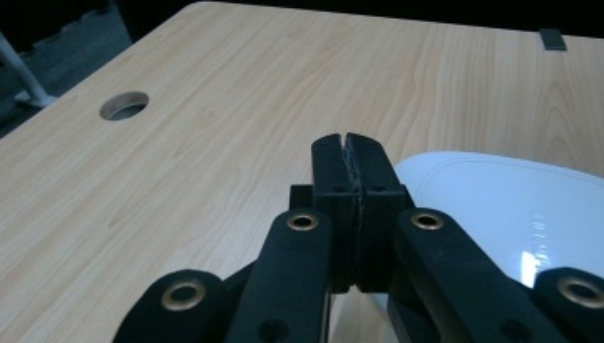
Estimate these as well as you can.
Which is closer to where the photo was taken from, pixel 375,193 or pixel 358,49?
pixel 375,193

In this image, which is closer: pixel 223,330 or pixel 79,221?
pixel 223,330

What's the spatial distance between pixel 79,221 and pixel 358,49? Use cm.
32.2 cm

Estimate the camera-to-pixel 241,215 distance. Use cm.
26.8 cm

